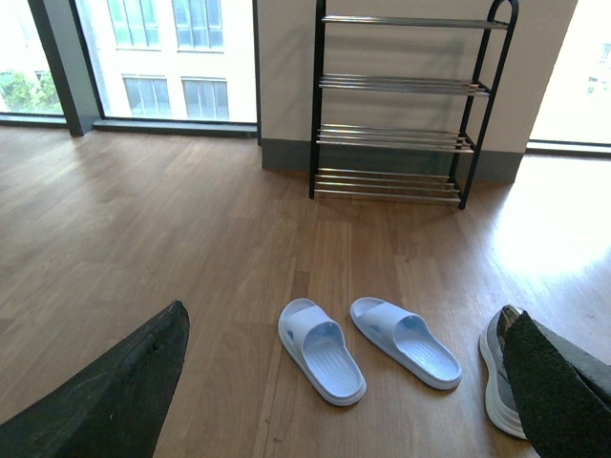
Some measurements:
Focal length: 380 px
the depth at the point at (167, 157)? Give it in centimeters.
152.1cm
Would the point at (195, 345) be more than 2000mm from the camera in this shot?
no
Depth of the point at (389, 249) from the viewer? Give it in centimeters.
99.6cm
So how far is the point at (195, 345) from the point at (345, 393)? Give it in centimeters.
29.5cm
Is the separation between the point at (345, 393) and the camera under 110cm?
yes
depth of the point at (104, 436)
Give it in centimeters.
6.6cm
